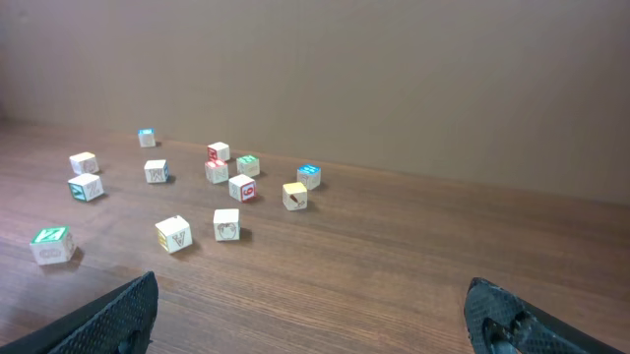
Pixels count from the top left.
1. If the cream cube seen at column 173, row 227 were mistakenly moved to exactly where the green-and-white cube seen at column 53, row 247 is, would it shift to the right or left?
[A] left
[B] right
[A]
2. To approach the cream cube seen at column 173, row 227 from the side away from the green-and-white cube seen at column 53, row 247, do I come in from the left or right, in the camera view?
[A] left
[B] right
[B]
